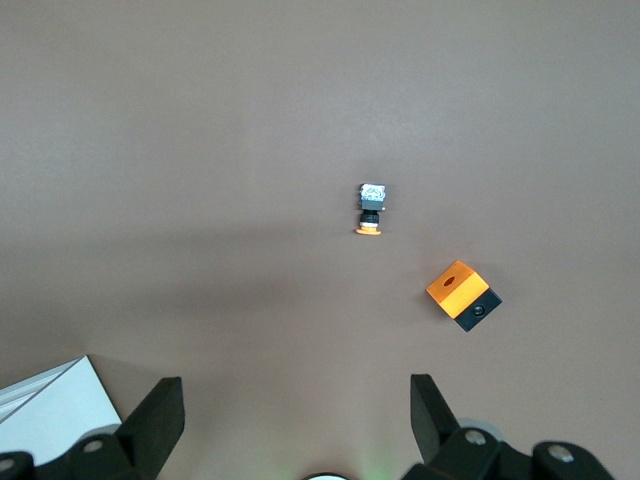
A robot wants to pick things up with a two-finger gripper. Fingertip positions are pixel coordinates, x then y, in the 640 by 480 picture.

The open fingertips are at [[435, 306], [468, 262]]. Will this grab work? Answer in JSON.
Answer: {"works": true}

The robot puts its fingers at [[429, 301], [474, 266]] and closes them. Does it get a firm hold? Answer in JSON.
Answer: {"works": true}

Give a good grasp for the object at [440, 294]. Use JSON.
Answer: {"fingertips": [[449, 319], [477, 270]]}

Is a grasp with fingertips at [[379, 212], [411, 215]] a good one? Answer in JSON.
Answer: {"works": false, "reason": "finger_hits_object"}

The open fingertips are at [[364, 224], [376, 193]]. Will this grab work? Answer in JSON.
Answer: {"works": false, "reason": "too_narrow"}

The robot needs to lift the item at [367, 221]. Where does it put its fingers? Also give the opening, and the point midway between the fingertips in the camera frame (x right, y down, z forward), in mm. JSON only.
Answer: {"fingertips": [[354, 208], [386, 210]], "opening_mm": 52, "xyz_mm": [76, -51, 612]}

